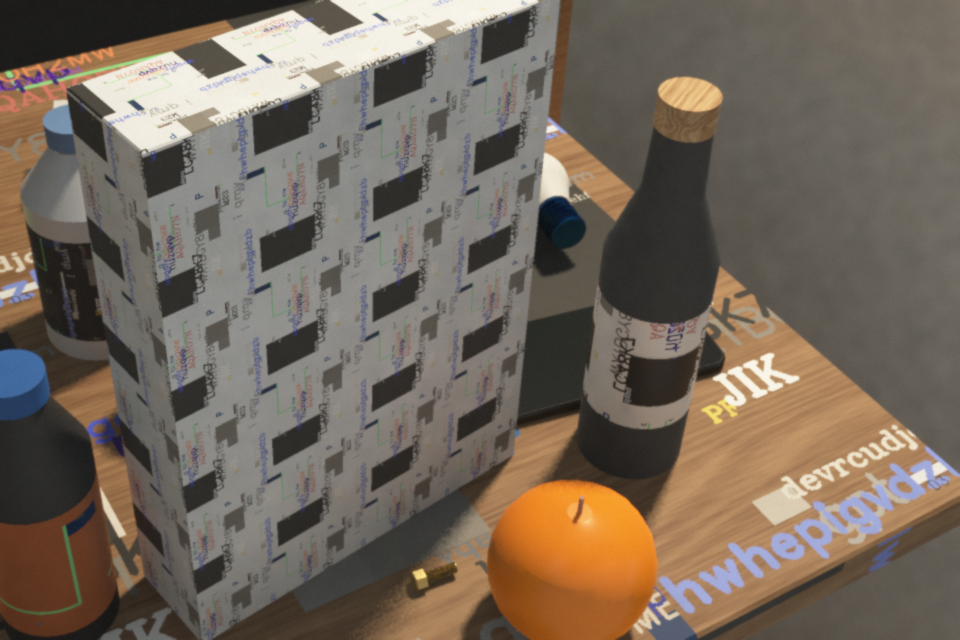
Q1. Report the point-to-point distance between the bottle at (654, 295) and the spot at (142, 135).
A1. Approximately 287 millimeters.

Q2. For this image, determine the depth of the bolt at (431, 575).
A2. I'd say 707 millimeters.

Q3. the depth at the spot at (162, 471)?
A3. It's 614 millimeters away.

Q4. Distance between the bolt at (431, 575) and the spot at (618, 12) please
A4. Approximately 734 millimeters.

